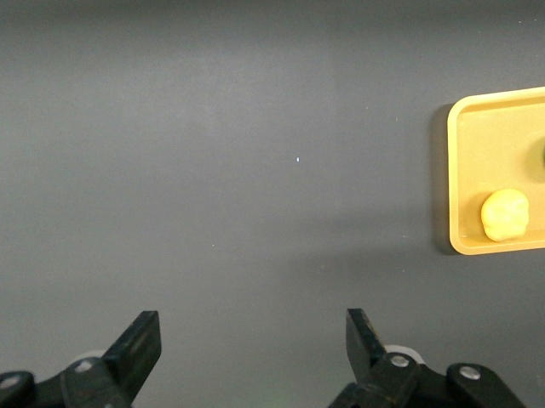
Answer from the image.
Query: Find the depth of the tray at (499, 128). Reply in plain English.
Result: The depth is 544 mm.
Query: Does the point at (159, 384) appear deeper in the image than the point at (486, 237)? (yes/no)
Result: Yes.
Query: Depth reading at the potato at (504, 214)? Reply in plain English.
Result: Estimated at 526 mm.
